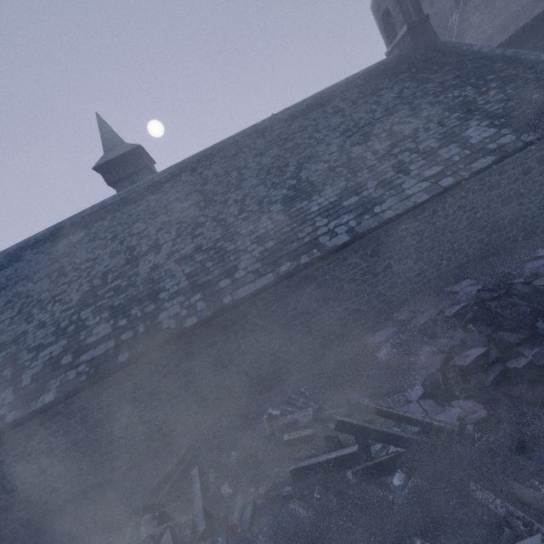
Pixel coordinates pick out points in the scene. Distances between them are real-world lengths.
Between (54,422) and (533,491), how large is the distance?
9918 millimetres

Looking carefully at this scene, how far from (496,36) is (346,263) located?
17695 millimetres

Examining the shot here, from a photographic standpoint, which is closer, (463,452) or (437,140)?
(463,452)

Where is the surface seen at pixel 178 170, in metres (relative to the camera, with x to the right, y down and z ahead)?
(-4.47, -4.88, 13.05)

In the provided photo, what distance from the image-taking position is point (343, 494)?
13.7ft

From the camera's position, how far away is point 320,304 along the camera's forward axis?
26.3ft

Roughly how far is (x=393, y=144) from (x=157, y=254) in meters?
9.32

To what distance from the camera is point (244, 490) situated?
505 centimetres

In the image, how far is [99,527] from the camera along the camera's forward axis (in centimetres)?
567

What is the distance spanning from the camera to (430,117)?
1015 cm

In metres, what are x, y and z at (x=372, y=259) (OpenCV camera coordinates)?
(3.00, -0.37, 8.10)

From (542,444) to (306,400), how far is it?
416 centimetres

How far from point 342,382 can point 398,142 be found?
27.9ft

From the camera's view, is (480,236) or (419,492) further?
(480,236)

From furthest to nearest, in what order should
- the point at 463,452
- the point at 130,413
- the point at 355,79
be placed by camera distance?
1. the point at 355,79
2. the point at 130,413
3. the point at 463,452

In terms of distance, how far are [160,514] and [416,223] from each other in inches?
362

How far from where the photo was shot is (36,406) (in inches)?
282

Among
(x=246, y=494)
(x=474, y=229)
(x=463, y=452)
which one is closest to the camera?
(x=463, y=452)

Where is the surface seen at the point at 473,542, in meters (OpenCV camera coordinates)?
(2.07, 2.78, 2.79)

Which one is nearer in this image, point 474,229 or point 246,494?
point 246,494

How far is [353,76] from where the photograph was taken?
45.4 ft

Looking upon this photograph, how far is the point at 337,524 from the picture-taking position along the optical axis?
11.3 ft

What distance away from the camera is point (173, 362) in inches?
300
